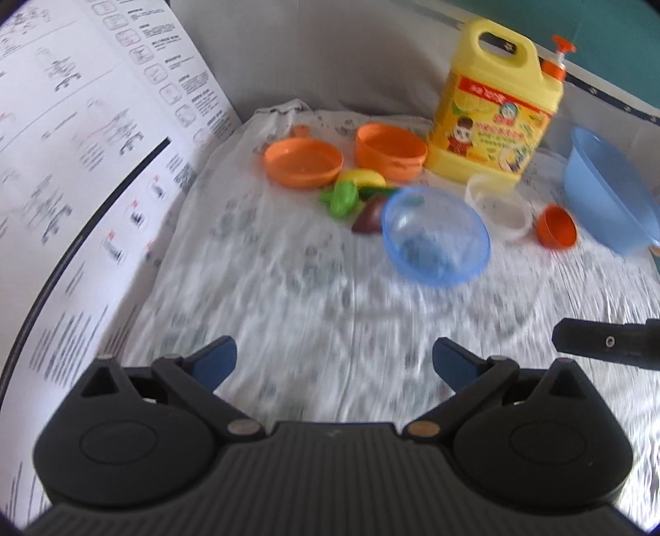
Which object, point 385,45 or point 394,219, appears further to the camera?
point 385,45

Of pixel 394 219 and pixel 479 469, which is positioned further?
pixel 394 219

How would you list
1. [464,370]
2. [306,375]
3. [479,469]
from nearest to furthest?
[479,469], [464,370], [306,375]

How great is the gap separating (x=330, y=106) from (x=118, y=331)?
1.540ft

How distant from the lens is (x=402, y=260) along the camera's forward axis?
24.3 cm

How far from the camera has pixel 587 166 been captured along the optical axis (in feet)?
1.071

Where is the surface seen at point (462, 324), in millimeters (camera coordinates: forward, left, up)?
(256, -117, -54)

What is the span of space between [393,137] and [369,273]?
22.3 centimetres

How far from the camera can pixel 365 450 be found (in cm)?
5.4

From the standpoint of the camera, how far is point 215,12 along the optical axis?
1.209 feet

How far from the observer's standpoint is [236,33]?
0.400 meters

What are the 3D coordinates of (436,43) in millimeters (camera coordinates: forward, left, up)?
(373, -165, 350)

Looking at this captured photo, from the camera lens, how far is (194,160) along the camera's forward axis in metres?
0.377

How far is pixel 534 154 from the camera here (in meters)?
0.441

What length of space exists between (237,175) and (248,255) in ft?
0.402

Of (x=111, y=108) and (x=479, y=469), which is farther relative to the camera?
(x=111, y=108)

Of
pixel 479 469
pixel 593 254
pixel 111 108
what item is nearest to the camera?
pixel 479 469

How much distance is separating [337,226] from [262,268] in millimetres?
88

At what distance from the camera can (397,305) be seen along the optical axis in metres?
0.260

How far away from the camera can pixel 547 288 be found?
0.971 feet

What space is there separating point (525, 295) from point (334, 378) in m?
0.224

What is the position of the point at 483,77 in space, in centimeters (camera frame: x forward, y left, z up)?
(27.3, -17.3, 21.4)

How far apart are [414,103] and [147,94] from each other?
0.417 m
